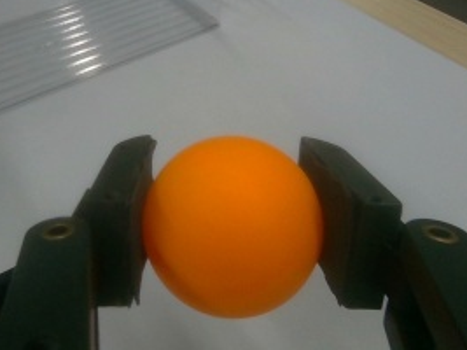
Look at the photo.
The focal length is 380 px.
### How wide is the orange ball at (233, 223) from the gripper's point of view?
The orange ball at (233, 223): about 3.5 cm.

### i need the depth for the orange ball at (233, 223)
The orange ball at (233, 223) sits about 6.4 cm away.

